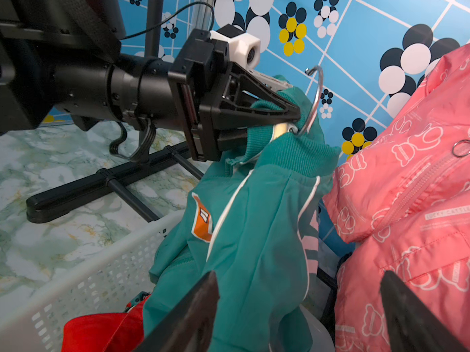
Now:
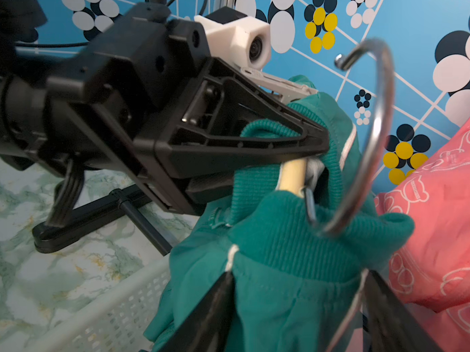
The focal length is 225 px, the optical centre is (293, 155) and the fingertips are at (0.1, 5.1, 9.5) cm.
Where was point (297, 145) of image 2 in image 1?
[283, 114]
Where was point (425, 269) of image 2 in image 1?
[362, 213]
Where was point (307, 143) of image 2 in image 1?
[288, 114]
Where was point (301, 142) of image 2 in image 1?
[285, 113]
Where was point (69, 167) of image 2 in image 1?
[149, 123]
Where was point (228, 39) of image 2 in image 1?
[234, 48]
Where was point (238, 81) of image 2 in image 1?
[247, 77]
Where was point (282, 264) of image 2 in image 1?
[281, 164]
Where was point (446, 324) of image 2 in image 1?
[371, 243]
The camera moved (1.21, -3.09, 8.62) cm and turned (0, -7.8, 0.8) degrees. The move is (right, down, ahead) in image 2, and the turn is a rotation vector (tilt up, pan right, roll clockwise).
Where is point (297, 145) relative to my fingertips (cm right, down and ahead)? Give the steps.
Same point in image 1: (283, 114)
Lens distortion: small, but non-square pixels can throw off triangulation
Depth by eye: about 11.6 cm
Right of the camera = (x - centre x) * depth / focal length = (297 - 293) * 11.6 / 225 = 0.2 cm
Down from the camera = (y - centre y) * depth / focal length = (145 - 155) * 11.6 / 225 = -0.5 cm
From the fingertips = (right, down, depth) - fingertips = (0.2, -0.5, 11.6) - (0.1, 5.1, 9.5) = (0.1, -5.6, 2.1) cm
If I closed now, would that point be between the fingertips? no
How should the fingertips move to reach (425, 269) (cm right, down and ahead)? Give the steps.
Same point in image 1: (362, 213)
Lens distortion: small
Corrected for the turn = (362, 213) rotated by (0, 7.8, -0.8) degrees = (398, 215)
Shift in y = 215 - 269 = -54 px
Pixels from centre = 215 - 155 = 60 px
Depth = (focal length * move down - pixels from centre * move ahead) / shift = (225 * (-3.09) - 60 * 8.62) / (-54) = (-695.25 - 517.2) / (-54) = -1212.45 / (-54) = 22.5 cm
Right of the camera: about 13.3 cm
Down from the camera: about 10.6 cm
From the fingertips = (right, down, depth) - fingertips = (13.3, 10.6, 22.5) - (0.1, 5.1, 9.5) = (13.2, 5.5, 13.0) cm
If I closed now, would that point be between the fingertips? no
